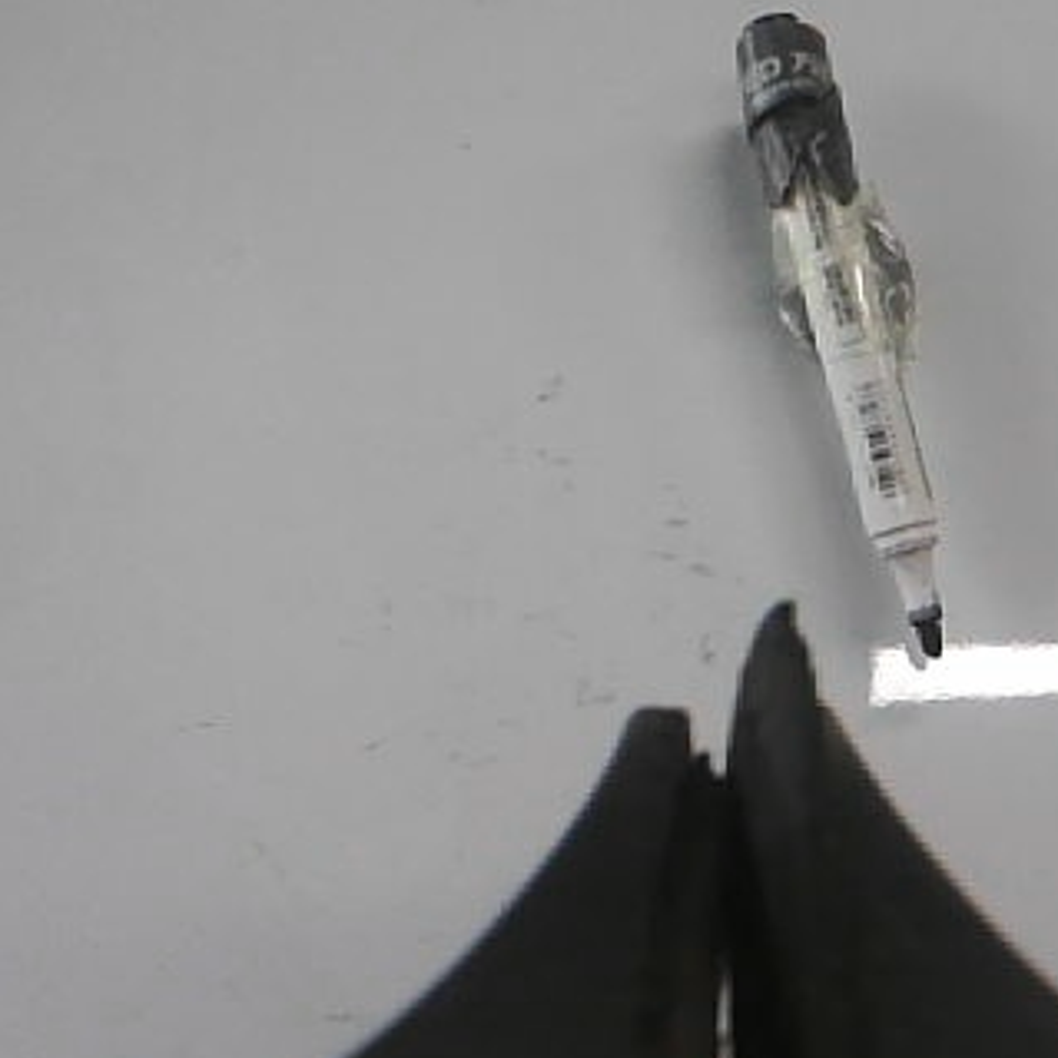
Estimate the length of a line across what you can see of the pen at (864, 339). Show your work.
Physical size: about 11.2 cm
Edges: (746, 30), (938, 532)
Apparent size = sqrt((938 - 746)^2 + (532 - 30)^2) = 537 px
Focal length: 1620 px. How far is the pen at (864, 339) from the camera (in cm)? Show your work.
Distance from the camera = focal length * physical size / apparent size = 1620 * 11.2 / 537 = 33.8 cm
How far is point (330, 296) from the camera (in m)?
0.360
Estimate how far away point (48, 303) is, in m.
0.361
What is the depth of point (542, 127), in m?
0.367
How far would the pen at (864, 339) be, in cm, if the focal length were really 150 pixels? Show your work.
Distance from the camera = focal length * physical size / apparent size = 150 * 11.2 / 537 = 3.1 cm
